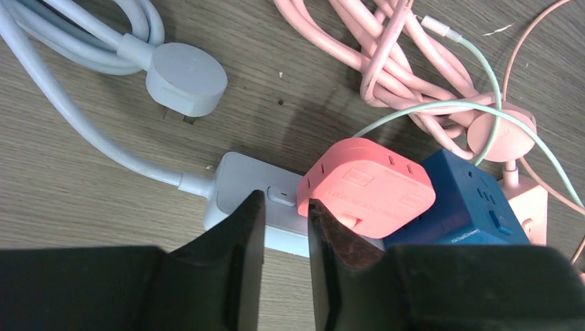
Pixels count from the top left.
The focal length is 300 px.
please estimate depth for the spot at pixel (532, 181)
(in inches)
10
Is it the case that the spot at pixel (414, 23) is closer to the camera than the spot at pixel (205, 95)? Return a boolean.
False
Tell me the distance from the camera to the spot at pixel (314, 67). (in inches)
7
So how far away from us is the spot at pixel (30, 185) in this picture? (in inches)
6
How far are the spot at pixel (50, 209) and the spot at pixel (205, 95) from each other? (in inches)
5
How much distance separates the camera from the spot at pixel (50, 209)? (in inches)
7
Tell me the distance from the viewpoint to the spot at pixel (371, 223). (in inches)
7
I'd like to know the distance between the spot at pixel (371, 223) and the spot at pixel (532, 181). (in inches)
7
